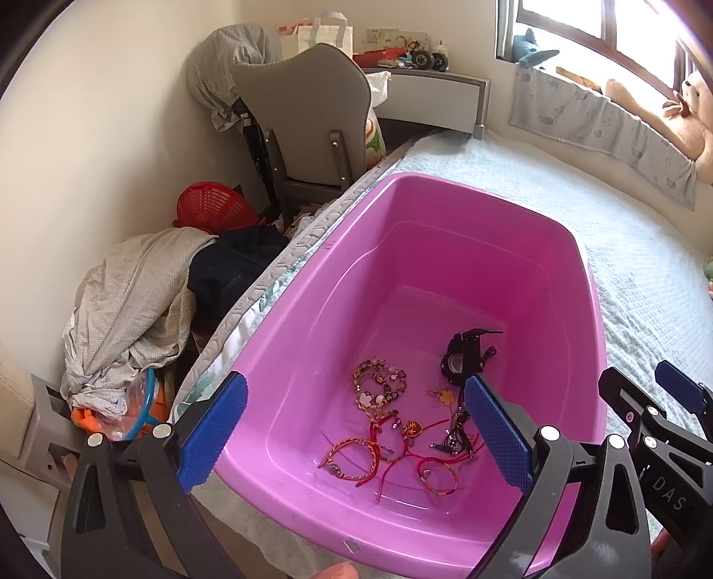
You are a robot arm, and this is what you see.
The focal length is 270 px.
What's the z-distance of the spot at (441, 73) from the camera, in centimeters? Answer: 63.1 centimeters
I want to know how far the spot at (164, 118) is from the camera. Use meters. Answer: 0.673 meters
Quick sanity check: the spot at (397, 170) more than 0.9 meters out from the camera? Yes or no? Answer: No
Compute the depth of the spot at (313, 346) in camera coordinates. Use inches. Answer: 9.3 inches
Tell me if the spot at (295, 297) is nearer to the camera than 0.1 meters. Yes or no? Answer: No
